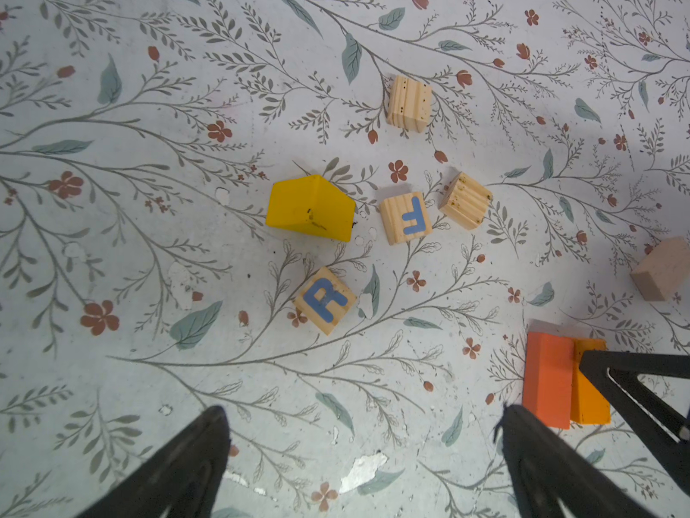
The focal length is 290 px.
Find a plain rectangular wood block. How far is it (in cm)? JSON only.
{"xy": [661, 272], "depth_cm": 25.4}
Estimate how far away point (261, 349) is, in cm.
18.4
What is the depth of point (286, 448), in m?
0.18
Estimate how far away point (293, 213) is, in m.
0.18
